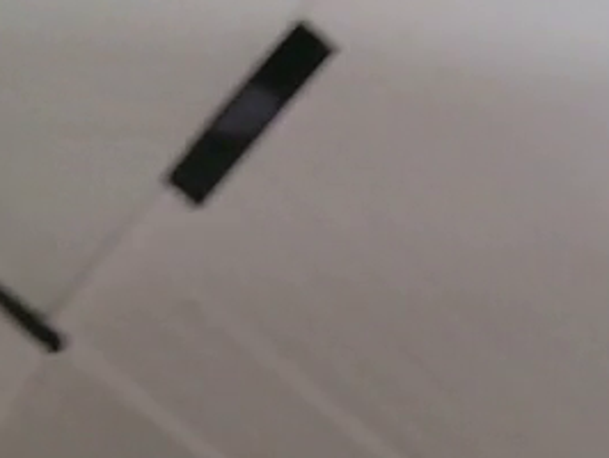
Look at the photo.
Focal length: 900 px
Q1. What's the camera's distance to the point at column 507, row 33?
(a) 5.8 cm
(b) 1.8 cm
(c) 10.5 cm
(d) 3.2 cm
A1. (c)

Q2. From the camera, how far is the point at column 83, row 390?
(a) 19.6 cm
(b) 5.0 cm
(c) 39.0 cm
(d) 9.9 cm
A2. (d)

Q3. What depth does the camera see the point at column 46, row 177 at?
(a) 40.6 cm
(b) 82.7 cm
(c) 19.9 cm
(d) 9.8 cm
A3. (d)

